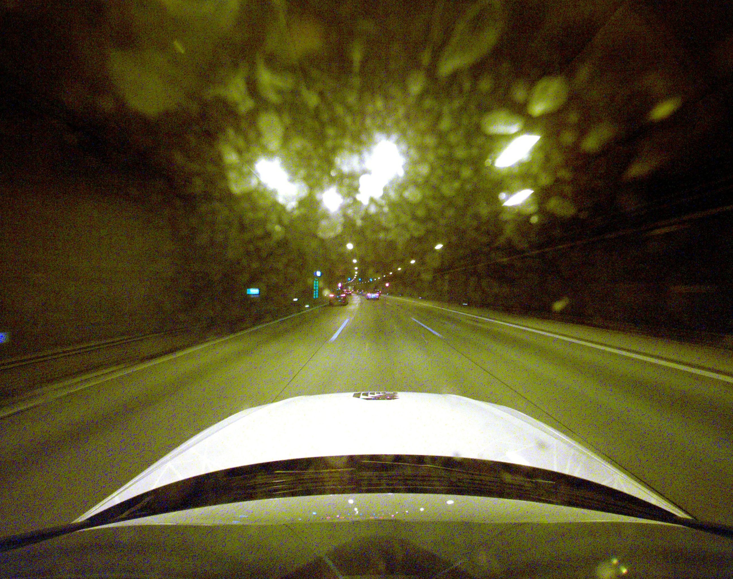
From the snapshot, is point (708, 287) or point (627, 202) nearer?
point (708, 287)

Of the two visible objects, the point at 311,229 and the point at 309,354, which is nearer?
the point at 309,354

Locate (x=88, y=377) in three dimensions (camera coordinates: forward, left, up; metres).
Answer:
(5.05, 5.20, -1.63)

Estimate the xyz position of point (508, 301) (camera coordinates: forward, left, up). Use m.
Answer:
(19.15, -9.57, -0.92)

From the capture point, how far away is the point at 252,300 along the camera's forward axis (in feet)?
48.7

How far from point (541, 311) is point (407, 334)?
406 inches

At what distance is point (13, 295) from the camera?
4.94 metres

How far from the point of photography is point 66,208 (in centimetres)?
573

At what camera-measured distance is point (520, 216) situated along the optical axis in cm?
1270

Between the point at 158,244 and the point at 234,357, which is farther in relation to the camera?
the point at 158,244

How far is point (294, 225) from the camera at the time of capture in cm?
1556

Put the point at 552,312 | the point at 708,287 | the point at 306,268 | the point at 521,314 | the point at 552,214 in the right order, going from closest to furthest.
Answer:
the point at 708,287 → the point at 552,214 → the point at 552,312 → the point at 521,314 → the point at 306,268

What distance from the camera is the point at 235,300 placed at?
1310 centimetres

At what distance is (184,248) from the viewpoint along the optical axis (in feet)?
30.7

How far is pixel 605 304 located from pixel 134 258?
16.6m

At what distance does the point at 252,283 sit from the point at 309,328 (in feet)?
18.7

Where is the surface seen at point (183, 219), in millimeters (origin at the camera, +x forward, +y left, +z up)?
(9281, 6357, 2289)

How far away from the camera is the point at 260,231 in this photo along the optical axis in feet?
51.1

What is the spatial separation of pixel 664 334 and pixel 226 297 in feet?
51.4

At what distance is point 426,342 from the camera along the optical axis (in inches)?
309

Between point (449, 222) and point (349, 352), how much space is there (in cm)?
1013

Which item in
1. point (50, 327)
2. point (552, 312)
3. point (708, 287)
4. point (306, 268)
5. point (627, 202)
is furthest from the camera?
point (306, 268)

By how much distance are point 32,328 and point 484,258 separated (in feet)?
74.9
